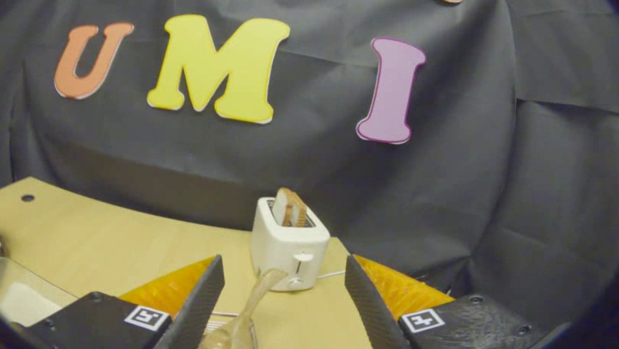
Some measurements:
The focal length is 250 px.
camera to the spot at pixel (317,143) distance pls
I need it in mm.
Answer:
620 mm
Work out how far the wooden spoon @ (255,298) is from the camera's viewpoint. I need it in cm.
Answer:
26.9 cm
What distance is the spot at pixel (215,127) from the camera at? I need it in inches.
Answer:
23.0 in
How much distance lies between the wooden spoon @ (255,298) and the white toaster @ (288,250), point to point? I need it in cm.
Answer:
16.2 cm
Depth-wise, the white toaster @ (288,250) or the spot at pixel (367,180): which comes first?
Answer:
the white toaster @ (288,250)
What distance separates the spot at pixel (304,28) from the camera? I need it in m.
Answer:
0.552 m
